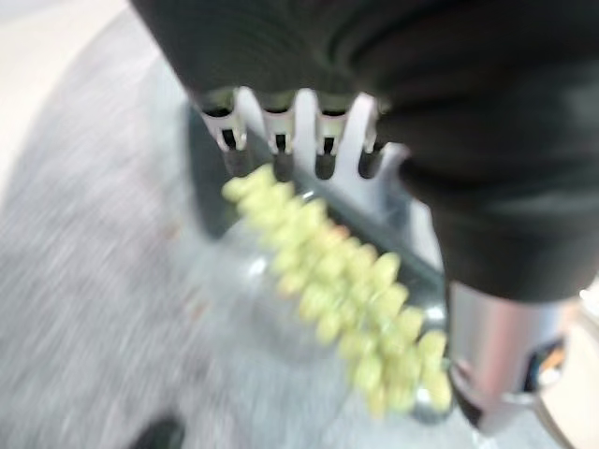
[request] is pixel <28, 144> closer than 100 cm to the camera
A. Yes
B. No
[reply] A
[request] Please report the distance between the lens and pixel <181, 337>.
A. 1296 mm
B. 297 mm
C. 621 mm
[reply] C
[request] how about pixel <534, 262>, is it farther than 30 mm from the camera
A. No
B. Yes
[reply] B
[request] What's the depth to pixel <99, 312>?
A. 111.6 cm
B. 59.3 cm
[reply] B
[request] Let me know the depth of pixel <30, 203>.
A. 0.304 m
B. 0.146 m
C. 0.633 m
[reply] C
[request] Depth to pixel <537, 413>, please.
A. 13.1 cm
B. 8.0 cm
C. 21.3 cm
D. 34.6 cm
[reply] D
